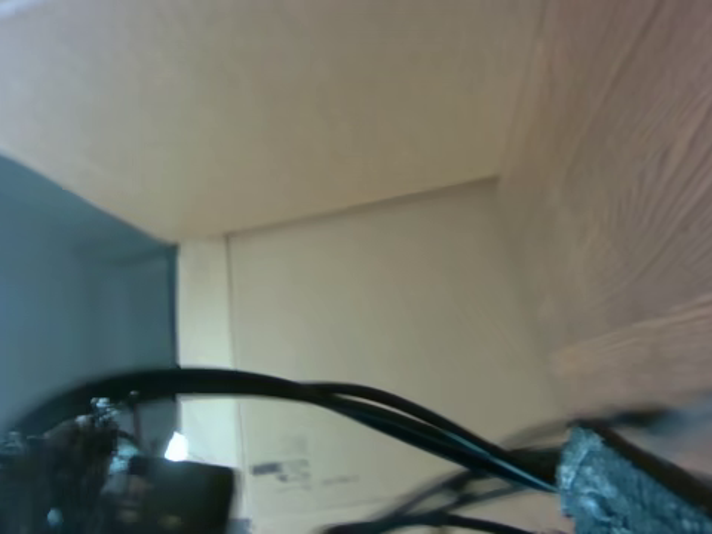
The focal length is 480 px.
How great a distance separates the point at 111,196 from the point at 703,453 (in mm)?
902

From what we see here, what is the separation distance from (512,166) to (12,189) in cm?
330.2

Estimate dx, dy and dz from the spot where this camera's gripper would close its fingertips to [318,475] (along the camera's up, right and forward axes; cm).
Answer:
(-40.3, -7.7, 91.4)

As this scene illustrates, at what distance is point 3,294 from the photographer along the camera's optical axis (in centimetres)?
283.6

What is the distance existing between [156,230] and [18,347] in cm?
253.6

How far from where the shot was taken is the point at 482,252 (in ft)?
3.517

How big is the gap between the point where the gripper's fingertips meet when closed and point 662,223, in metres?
0.432

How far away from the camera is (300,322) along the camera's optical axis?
1.110m

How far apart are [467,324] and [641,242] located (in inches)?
23.00

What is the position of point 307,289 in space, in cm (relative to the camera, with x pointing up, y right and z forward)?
(-5.4, -11.2, 112.5)

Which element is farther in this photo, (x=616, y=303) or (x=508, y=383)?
(x=508, y=383)

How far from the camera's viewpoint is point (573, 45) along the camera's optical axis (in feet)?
1.658

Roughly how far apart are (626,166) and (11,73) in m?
0.686

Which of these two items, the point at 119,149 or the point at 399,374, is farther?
the point at 399,374

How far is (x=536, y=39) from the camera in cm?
60.5

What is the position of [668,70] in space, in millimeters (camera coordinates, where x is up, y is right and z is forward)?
(147, 233, 362)

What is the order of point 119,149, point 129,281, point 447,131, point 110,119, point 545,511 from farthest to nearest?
point 129,281, point 545,511, point 447,131, point 119,149, point 110,119

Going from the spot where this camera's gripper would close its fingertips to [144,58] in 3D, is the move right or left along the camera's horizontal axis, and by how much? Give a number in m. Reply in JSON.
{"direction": "left", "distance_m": 0.243}

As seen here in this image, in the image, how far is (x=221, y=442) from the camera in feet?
3.521

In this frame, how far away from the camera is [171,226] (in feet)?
3.190

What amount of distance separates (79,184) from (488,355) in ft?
2.748

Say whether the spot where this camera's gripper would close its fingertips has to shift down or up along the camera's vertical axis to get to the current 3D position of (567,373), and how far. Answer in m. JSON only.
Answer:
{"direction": "down", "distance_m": 0.156}

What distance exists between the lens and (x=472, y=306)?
1.046 meters

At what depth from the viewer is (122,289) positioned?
349.0cm

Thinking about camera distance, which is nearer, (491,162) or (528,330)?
(491,162)

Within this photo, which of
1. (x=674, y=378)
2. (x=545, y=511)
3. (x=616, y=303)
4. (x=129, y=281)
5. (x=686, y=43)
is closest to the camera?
(x=686, y=43)

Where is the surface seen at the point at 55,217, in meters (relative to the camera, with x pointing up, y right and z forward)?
(0.334, -2.021, 3.175)
